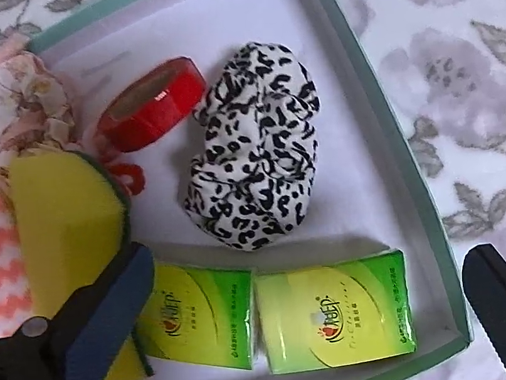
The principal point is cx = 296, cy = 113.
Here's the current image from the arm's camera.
**Question:** What is the 3D position of the yellow sponge relative to the camera, given as x, y, z in millimeters with axes x right, y down, z forward?
**Answer:** (-79, 30, 108)

**Question:** How is the red tape roll positioned relative to the camera? Give its x, y, z in millimeters, where the axes are x right, y down, z forward.
**Answer:** (-63, -13, 152)

